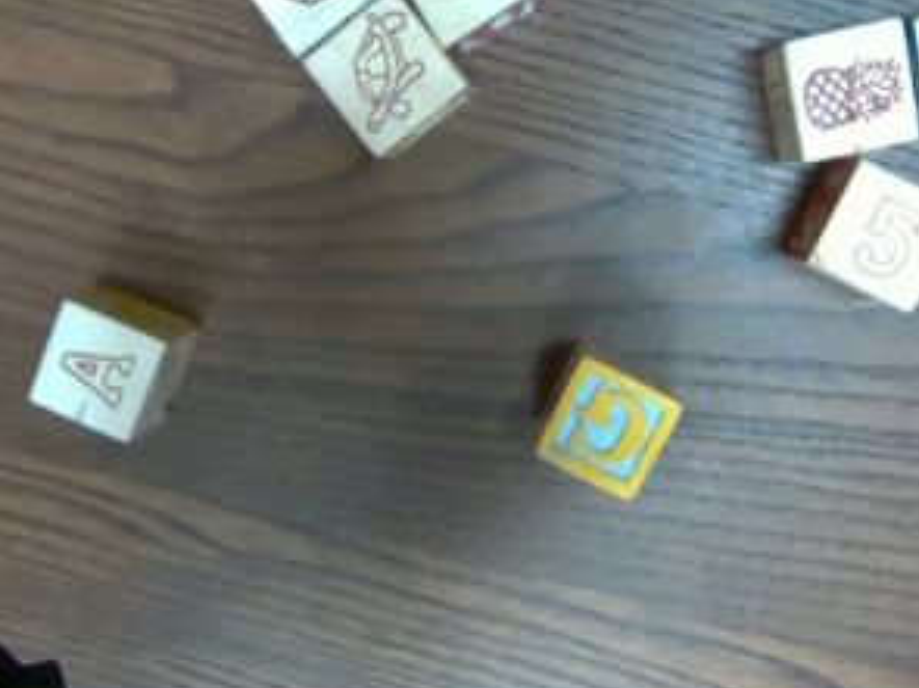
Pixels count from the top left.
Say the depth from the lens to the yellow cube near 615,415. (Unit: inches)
10.4 inches
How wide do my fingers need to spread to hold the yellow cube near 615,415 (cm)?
3.2 centimetres
